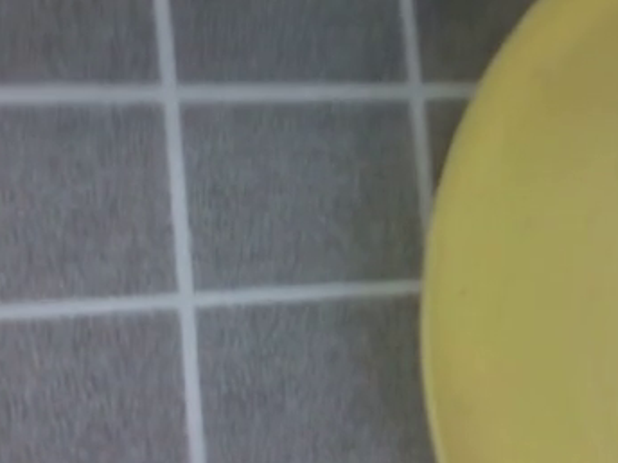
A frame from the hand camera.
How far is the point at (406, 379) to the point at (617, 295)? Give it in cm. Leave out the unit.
5.0
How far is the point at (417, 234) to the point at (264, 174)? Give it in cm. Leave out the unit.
3.3
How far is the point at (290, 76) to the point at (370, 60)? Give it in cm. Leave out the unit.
1.7
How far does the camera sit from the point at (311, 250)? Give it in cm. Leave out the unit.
21.4
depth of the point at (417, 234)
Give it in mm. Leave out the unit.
219
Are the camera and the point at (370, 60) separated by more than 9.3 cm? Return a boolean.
True
